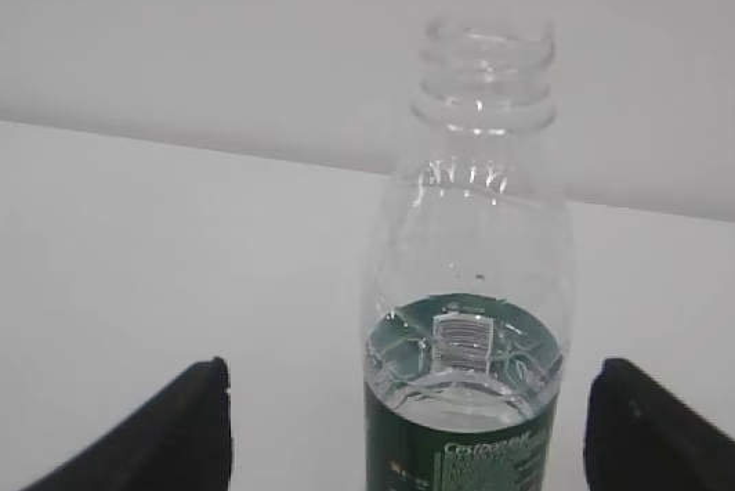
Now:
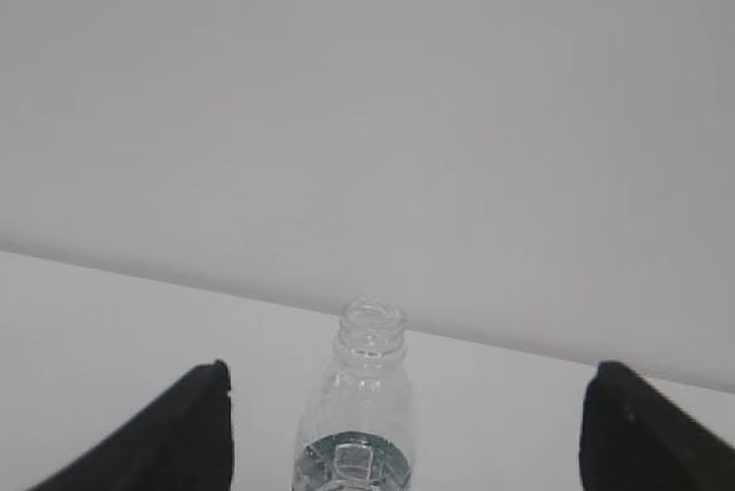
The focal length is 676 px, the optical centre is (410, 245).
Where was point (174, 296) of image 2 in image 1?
[231, 167]
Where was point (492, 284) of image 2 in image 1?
[645, 124]
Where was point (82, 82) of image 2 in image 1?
out of view
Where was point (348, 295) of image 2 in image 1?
[447, 156]
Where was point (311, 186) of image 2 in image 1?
[390, 3]
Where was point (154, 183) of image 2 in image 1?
[195, 23]
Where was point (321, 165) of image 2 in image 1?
out of view
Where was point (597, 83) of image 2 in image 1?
out of view
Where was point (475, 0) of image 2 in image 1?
out of view
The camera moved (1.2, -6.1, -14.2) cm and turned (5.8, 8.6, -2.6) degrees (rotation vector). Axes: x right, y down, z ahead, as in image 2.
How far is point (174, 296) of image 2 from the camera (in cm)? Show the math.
In image 1: (231, 167)
Lens distortion: small
Without the rotation = (231, 167) rotated by (-5.8, -8.6, 2.6) degrees = (121, 223)
Disparity in y = 223 - 296 = -73 px
Pixels from centre = 223 - 245 = -22 px
Depth = (focal length · move down - pixels from centre · move ahead) / disparity = (676 · (-6.1) - (-22) · (-14.2)) / (-73) = (-4123.6 - 312.4) / (-73) = -4436 / (-73) = 60.8 cm
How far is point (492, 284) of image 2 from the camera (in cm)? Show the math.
In image 1: (645, 124)
Lens distortion: small
Without the rotation = (645, 124) rotated by (-5.8, -8.6, 2.6) degrees = (537, 205)
Disparity in y = 205 - 284 = -79 px
Pixels from centre = 205 - 245 = -40 px
Depth = (focal length · move down - pixels from centre · move ahead) / disparity = (676 · (-6.1) - (-40) · (-14.2)) / (-79) = (-4123.6 - 568) / (-79) = -4691.6 / (-79) = 59.4 cm
